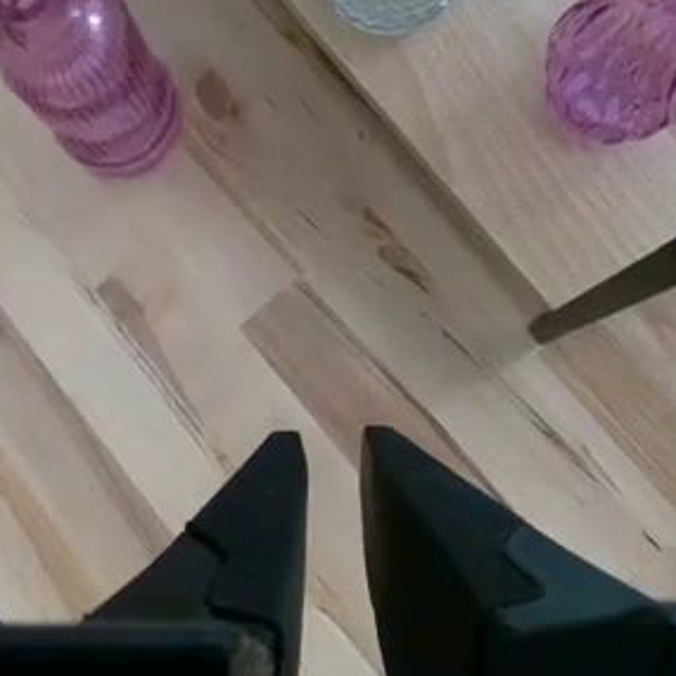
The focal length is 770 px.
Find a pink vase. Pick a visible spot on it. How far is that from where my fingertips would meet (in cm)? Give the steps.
Where the fingertips would meet: at (330, 461), depth ≈ 10.9 cm
Pink vase: at (81, 67), depth ≈ 30.1 cm
Ahead = object depth − fingertip depth = 30.1 − 10.9 = 19.2 cm
Right of the fingertips ≈ -7.9 cm
Down from the fingertips ≈ -12.1 cm
Straight-line distance = √(ahead² + right² + down²) = √(19.2² + (-7.9)² + (-12.1)²) = 24.0 cm
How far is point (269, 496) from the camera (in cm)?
8.2
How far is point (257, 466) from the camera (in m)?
0.092
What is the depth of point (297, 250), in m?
0.382
